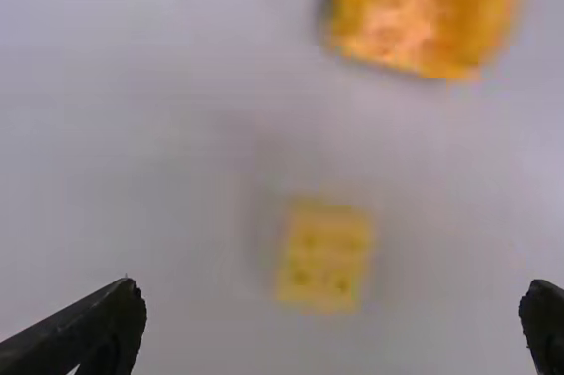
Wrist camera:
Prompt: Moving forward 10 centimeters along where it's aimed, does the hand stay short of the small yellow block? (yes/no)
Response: No

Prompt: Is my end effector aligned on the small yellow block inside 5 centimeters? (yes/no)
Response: Yes

